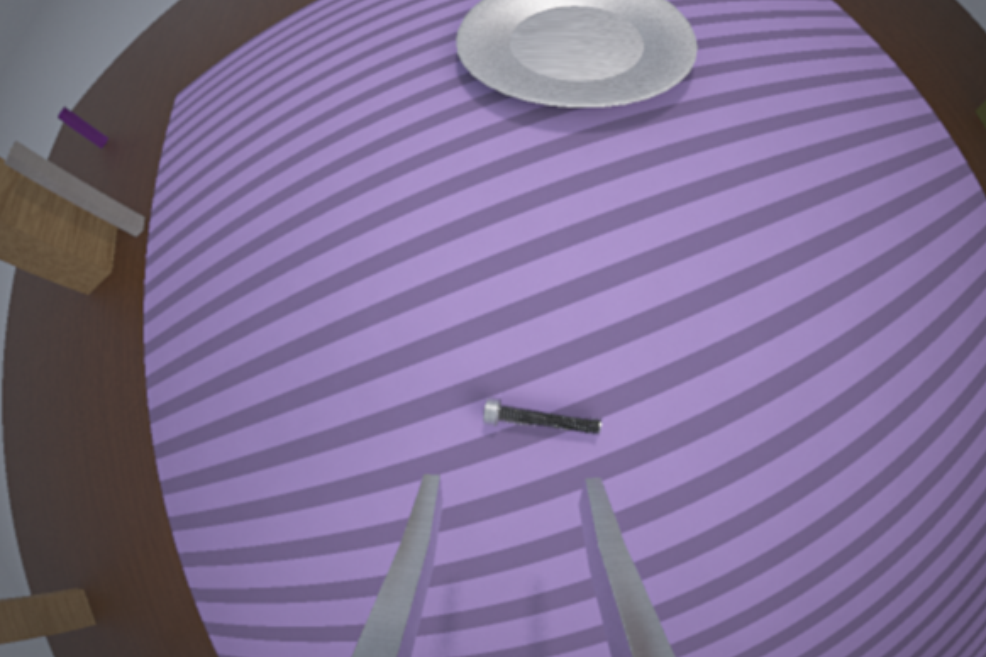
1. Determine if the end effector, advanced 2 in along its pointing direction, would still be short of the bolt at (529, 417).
Yes.
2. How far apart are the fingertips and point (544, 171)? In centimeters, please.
The fingertips are 20.6 cm from point (544, 171).
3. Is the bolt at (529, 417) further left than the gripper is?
No.
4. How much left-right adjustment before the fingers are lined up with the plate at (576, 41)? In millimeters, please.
57 mm to the right, more or less.
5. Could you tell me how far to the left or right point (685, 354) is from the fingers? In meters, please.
Should be 0.099 m to the right.
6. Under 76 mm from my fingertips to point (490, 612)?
No.
